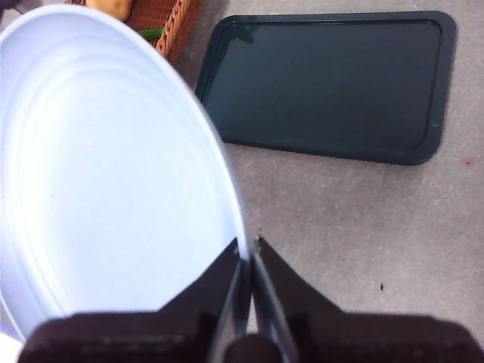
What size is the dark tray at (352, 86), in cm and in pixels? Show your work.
True size ≈ 27.1 cm
Edges: (204, 62), (446, 91)
Apparent size = √((446 − 204)² + (91 − 62)²) = 244 px
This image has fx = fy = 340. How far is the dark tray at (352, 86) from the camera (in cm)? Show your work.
Depth = focal length × true size ÷ apparent size = 340 × 27.1 ÷ 244 = 37.8 cm
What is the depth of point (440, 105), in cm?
31.8
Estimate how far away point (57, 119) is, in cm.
18.2
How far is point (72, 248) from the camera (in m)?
0.20
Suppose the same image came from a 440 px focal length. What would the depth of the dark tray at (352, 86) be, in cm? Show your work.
Depth = focal length × true size ÷ apparent size = 440 × 27.1 ÷ 244 = 48.9 cm
